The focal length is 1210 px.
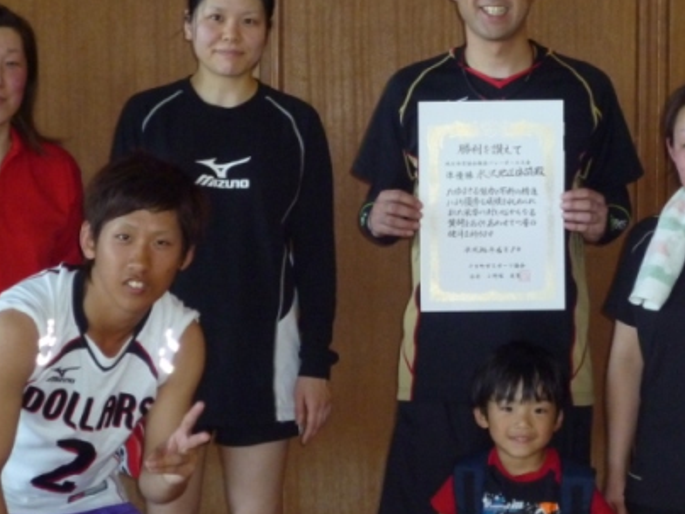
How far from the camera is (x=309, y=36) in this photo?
4.05m

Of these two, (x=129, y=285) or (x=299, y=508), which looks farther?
(x=299, y=508)

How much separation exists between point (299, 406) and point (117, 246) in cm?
88

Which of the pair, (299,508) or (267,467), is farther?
(299,508)

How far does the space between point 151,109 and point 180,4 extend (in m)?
1.06

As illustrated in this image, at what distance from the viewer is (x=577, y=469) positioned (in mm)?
2758

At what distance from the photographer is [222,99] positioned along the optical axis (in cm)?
310

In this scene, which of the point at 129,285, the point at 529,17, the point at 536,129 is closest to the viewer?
the point at 129,285

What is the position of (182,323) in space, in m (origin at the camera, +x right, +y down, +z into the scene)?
(-0.34, 0.14, 2.58)

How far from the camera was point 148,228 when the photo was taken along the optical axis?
246 cm

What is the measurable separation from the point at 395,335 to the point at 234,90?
1.31 meters

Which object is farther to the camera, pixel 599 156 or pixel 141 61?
pixel 141 61

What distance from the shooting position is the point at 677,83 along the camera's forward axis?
157 inches

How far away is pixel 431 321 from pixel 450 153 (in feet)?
1.37

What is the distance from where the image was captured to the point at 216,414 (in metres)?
3.05

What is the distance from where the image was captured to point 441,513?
9.25ft

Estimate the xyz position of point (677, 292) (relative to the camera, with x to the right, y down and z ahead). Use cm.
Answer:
(73, 8, 261)

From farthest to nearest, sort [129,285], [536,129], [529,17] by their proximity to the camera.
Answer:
[529,17] > [536,129] > [129,285]

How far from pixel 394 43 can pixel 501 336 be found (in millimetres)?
1447

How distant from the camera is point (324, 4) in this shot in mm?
4029

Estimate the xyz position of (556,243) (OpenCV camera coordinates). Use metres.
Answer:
(0.53, -0.03, 2.95)

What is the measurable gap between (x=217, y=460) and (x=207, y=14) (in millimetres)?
1691

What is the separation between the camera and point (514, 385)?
8.99 feet
